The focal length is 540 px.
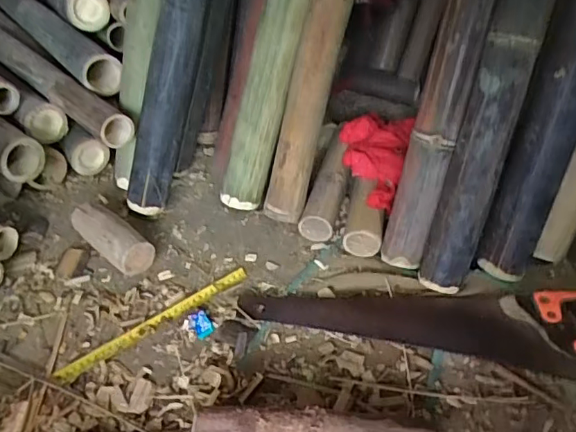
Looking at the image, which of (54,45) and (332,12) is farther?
(54,45)

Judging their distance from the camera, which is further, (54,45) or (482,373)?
(54,45)

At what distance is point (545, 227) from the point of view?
0.727 m

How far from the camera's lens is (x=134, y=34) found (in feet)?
2.739

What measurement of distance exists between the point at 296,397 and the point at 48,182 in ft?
1.999

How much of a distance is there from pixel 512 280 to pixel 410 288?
14.0 cm

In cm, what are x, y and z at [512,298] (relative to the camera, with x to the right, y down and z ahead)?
(29.8, 10.9, 71.2)

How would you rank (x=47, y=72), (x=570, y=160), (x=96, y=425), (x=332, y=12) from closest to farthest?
1. (x=96, y=425)
2. (x=570, y=160)
3. (x=332, y=12)
4. (x=47, y=72)

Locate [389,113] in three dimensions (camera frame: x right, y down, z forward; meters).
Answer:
(0.210, -0.213, 1.113)

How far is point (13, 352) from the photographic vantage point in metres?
0.711

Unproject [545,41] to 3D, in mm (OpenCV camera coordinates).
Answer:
(305, -206, 635)

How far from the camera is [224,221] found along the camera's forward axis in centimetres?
89.3

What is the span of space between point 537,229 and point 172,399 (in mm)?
523

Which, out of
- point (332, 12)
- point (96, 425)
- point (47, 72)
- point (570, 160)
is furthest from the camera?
point (47, 72)

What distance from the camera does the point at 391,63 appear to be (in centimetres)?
112.1

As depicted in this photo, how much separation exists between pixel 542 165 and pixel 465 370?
27.6cm

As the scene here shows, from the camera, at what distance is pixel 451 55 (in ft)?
2.194

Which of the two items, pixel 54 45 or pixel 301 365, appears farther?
pixel 54 45

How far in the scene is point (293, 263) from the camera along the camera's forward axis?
813 mm

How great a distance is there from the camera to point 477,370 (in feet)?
2.156

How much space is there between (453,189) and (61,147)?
0.691 metres

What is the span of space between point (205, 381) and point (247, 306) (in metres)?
0.120

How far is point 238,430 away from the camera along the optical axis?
0.544m
